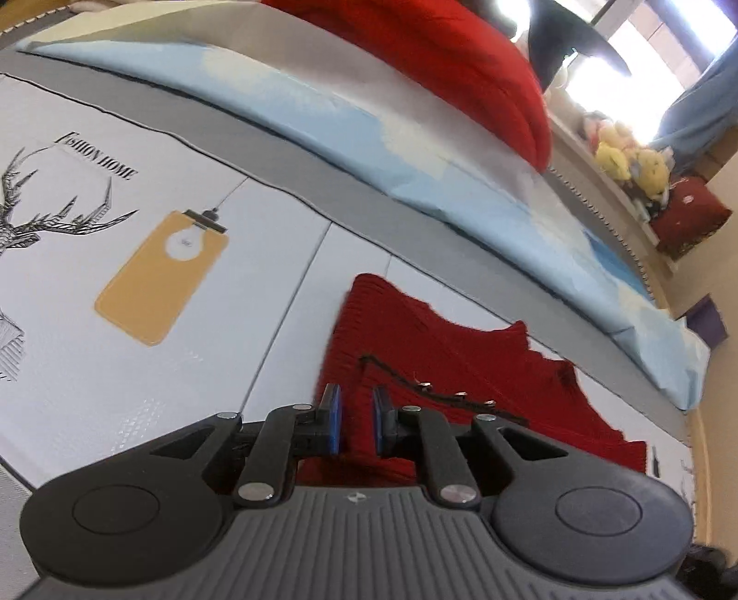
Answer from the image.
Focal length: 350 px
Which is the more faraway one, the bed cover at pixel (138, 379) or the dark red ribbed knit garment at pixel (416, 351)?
the dark red ribbed knit garment
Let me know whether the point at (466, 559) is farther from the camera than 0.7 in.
yes
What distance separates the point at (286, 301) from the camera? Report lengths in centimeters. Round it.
27 cm
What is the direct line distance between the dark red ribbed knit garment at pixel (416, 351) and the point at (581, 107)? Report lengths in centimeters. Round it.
191 cm
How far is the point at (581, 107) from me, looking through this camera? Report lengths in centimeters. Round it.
139 cm
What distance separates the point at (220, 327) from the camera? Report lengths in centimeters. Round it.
23 cm
